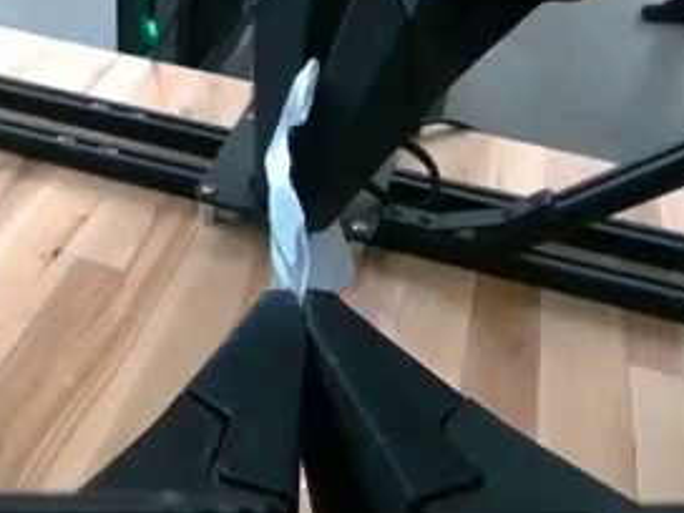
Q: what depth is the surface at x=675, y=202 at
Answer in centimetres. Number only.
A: 65.8
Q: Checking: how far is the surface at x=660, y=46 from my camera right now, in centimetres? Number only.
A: 297.9
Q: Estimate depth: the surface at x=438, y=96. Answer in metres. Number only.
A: 0.154
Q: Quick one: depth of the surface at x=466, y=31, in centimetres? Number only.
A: 15.6
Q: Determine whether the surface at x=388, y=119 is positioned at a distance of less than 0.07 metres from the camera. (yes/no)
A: No.
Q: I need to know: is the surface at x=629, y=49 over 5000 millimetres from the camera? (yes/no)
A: No.
